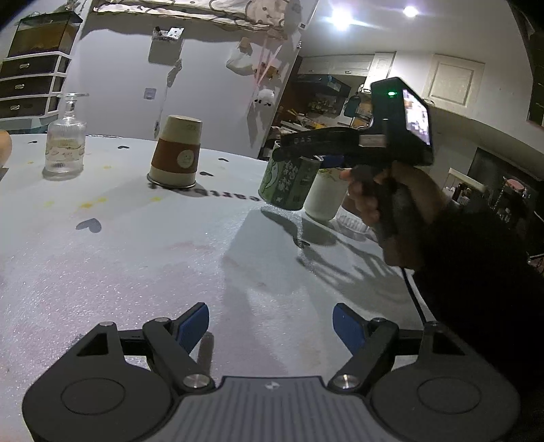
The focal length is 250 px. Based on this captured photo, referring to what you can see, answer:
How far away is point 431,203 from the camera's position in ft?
0.625

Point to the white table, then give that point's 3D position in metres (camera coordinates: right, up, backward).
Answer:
(142, 258), at (-0.109, -0.008, -0.198)

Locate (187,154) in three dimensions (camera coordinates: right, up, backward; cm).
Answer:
(-12.1, 13.6, -33.7)

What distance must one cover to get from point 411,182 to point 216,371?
0.704 ft

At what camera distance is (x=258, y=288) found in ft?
0.718

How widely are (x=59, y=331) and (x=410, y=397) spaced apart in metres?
0.175

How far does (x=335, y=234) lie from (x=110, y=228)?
0.322 m

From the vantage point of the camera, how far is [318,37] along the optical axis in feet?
6.310

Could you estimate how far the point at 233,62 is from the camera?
3.218ft

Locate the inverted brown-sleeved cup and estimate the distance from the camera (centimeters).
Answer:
[177,157], 33.0 centimeters

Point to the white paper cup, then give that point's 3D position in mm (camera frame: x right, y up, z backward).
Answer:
(324,195), at (87, 86, -401)

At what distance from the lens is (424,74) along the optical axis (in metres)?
1.332

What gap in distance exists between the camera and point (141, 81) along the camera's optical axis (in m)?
0.868

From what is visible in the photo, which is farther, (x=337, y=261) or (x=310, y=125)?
(x=310, y=125)

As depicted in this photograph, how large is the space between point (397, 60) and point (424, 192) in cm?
226.7

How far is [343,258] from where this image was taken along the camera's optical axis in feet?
1.083

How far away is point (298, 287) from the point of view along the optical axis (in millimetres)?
240

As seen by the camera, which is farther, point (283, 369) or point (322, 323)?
point (322, 323)

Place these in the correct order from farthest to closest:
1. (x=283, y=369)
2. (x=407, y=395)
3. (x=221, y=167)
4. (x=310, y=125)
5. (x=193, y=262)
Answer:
(x=310, y=125) → (x=221, y=167) → (x=193, y=262) → (x=283, y=369) → (x=407, y=395)

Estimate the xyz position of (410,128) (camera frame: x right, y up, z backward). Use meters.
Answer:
(0.115, 0.098, -0.168)
